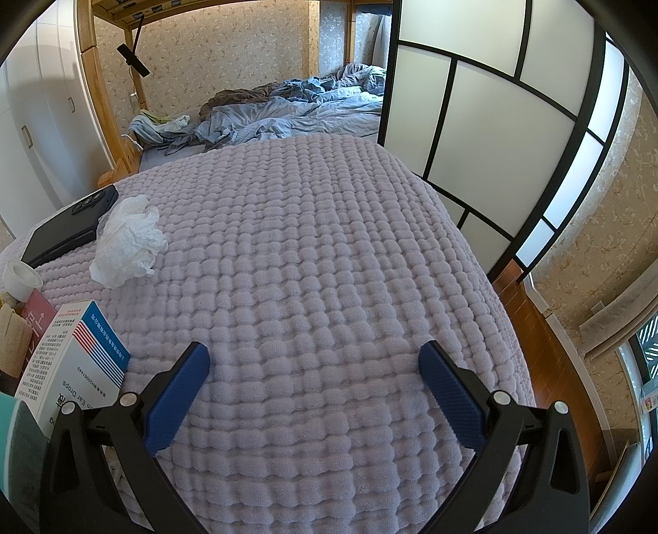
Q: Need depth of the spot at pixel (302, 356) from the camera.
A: 11.1 centimeters
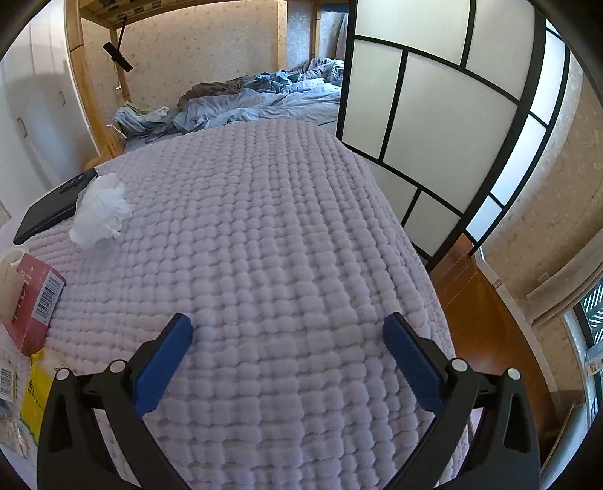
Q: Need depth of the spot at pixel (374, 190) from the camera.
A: 18.5 centimeters
